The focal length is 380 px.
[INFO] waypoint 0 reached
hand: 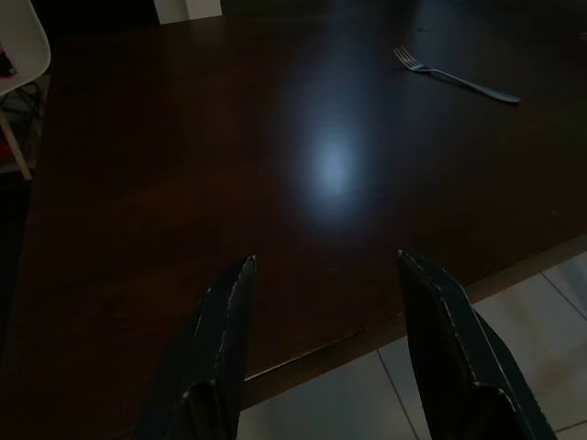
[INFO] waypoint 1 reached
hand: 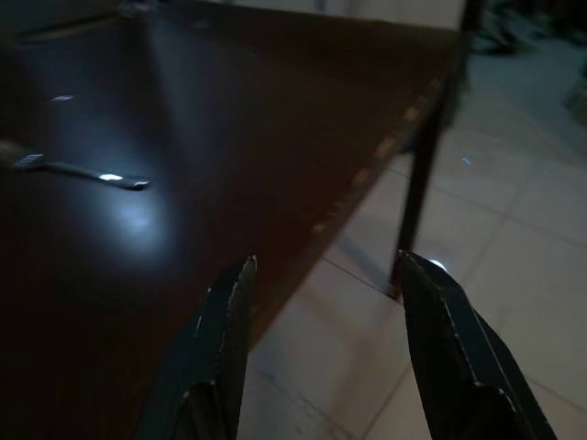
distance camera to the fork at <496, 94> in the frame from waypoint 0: 15.6 in
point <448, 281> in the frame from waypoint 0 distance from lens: 3.5 in
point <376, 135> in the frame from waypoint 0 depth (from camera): 13.8 in
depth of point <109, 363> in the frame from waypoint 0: 7.9 in
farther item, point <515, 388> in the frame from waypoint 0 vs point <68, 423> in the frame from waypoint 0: Point <68, 423> in the frame from waypoint 0
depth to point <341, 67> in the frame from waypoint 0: 18.3 in
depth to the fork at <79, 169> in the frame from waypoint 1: 12.1 in
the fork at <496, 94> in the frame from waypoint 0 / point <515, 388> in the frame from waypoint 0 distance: 16.1 in
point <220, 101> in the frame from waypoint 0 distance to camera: 16.1 in
